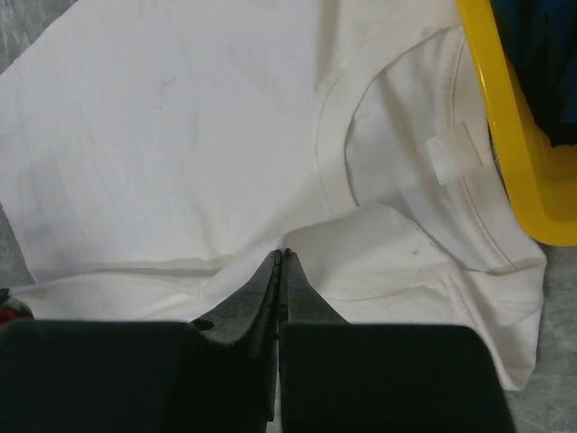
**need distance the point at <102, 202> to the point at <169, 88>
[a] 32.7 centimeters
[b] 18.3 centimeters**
b

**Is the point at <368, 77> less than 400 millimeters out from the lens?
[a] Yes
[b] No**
a

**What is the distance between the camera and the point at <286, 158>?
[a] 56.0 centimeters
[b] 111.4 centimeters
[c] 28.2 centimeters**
c

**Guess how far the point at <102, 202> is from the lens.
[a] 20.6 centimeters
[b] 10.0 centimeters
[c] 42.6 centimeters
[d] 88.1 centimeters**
c

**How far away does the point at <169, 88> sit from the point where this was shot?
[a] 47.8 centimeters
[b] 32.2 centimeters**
b

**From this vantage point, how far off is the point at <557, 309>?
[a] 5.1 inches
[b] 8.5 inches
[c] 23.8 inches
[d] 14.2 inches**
b

